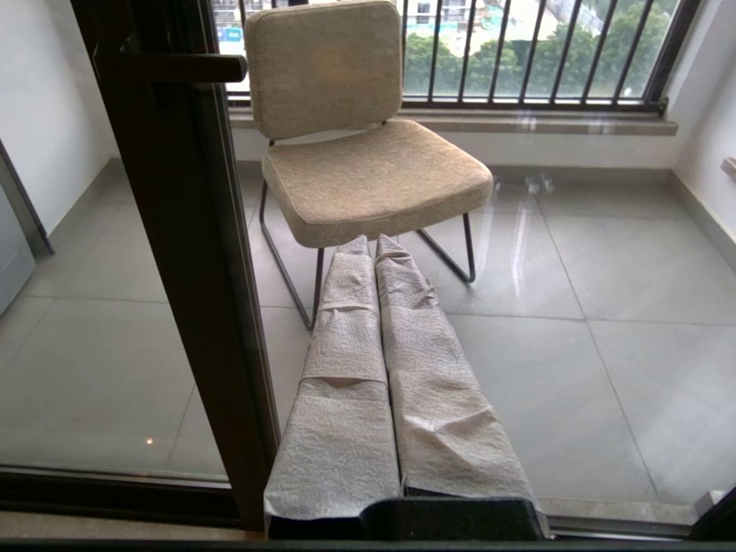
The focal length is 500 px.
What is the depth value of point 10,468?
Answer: From the lens, point 10,468 is about 106cm away.
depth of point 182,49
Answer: Measured from the camera, point 182,49 is 40cm away.
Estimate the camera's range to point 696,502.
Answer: The photo places point 696,502 at a depth of 116cm.
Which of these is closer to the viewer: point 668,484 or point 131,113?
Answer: Of point 668,484 and point 131,113, the camera is closer to point 131,113.
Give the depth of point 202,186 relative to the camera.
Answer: The distance from the camera to point 202,186 is 48cm.
